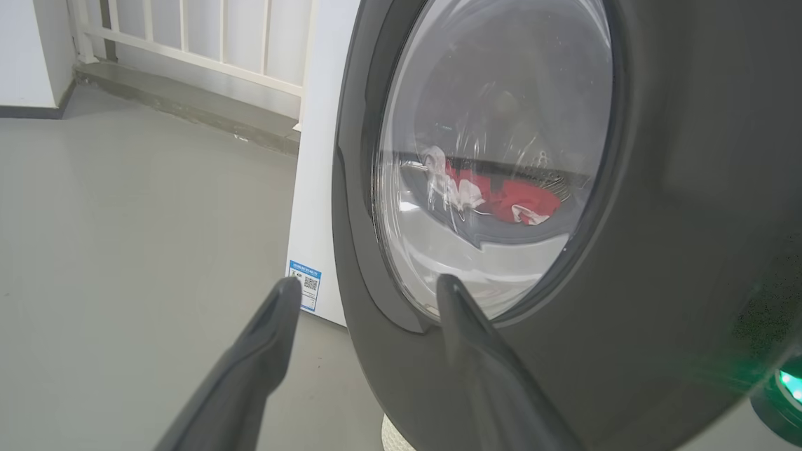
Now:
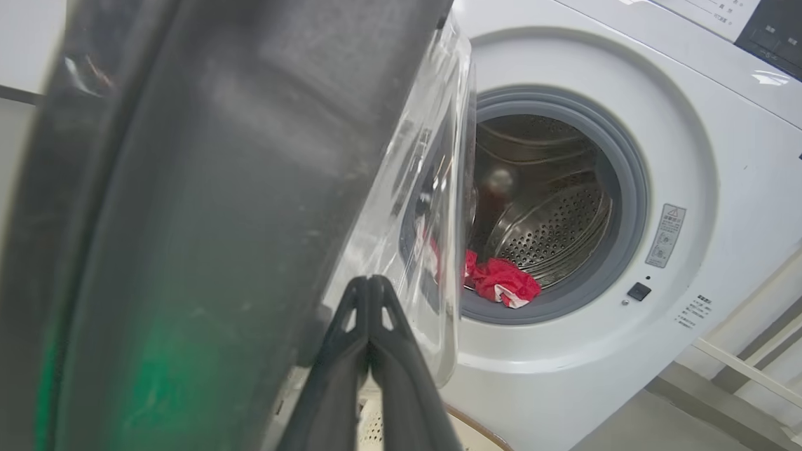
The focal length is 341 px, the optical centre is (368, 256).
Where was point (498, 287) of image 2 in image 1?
[516, 207]
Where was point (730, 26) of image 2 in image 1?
out of view
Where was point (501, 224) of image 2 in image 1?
[513, 148]
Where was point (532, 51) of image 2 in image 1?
out of view
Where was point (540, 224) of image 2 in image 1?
[552, 137]
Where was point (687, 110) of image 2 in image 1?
out of view
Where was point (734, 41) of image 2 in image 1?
out of view
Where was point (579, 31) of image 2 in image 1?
out of view
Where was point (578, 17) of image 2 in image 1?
out of view
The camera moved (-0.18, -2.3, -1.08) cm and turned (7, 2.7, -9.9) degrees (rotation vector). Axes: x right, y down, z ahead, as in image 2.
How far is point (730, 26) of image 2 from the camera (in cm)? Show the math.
Same point in image 1: out of view, so can't triangulate
Depth by eye: about 33.4 cm
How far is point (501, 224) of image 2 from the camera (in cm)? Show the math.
Same point in image 1: (513, 148)
Lens distortion: small
Without the rotation = (513, 148) rotated by (-7, -2.7, 9.9) degrees = (503, 217)
Parallax in y = 217 - 224 = -7 px, too small to triangulate
Depth by eye: about 83.3 cm
